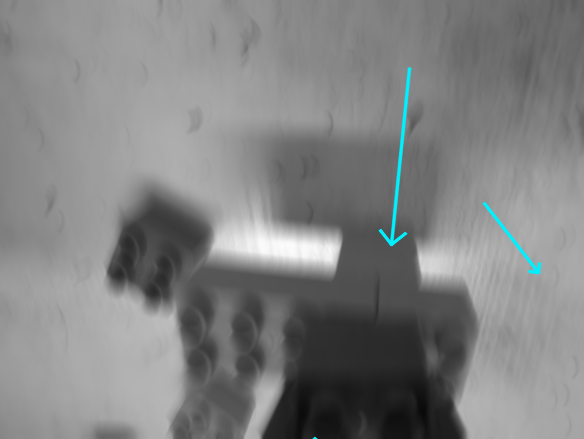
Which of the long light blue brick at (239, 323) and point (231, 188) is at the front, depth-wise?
long light blue brick at (239, 323)

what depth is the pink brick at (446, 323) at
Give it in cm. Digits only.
9.1

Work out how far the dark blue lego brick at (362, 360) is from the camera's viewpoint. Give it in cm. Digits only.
8.1

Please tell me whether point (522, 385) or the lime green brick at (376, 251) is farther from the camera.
point (522, 385)

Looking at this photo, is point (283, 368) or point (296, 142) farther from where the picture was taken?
point (296, 142)

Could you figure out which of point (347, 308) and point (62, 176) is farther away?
point (62, 176)

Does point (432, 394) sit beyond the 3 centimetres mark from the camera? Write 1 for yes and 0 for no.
1

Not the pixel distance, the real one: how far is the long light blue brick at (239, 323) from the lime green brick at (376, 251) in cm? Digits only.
5.7

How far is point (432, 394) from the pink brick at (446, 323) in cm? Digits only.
1.9

